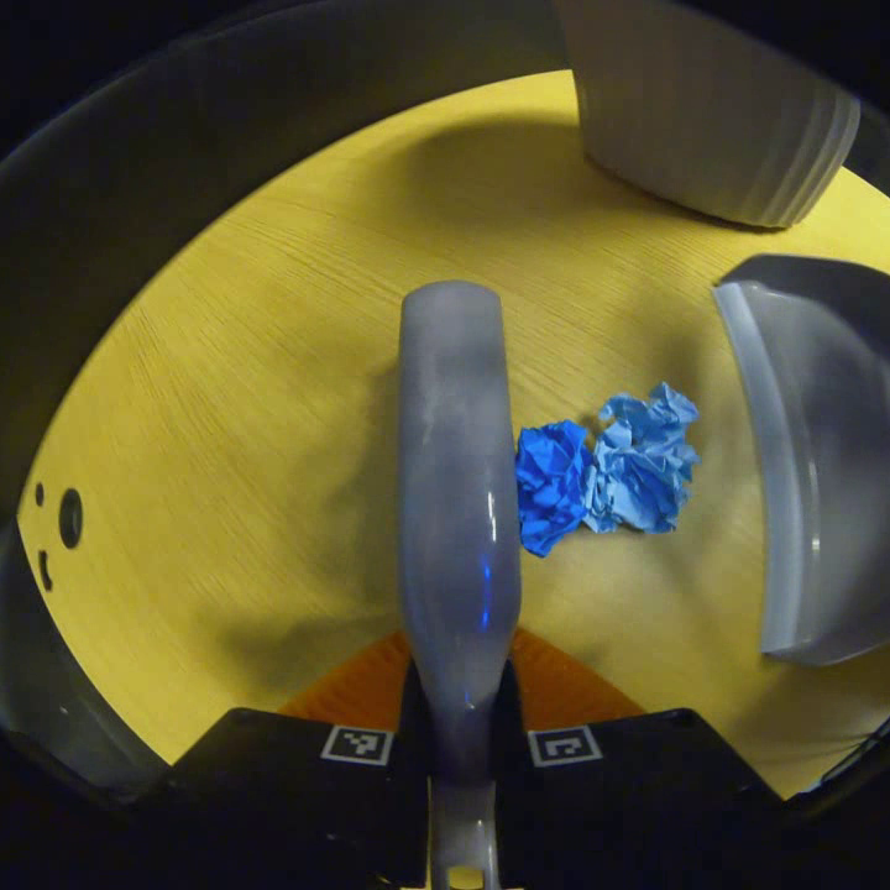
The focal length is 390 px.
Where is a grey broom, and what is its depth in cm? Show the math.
Pixel: (456, 470)
Endpoints: (398, 585), (521, 585)
Span in pixels = 521 - 398 = 123 px
Real span ≈ 3.4 cm
Distance = focal length * real span / span in pixels = 390 * 3.4 / 123 = 10.8 cm
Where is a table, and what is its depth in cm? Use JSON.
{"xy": [255, 408], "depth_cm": 19.2}
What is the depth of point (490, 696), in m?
0.093
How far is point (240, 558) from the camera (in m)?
0.173
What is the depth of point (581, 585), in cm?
15.1
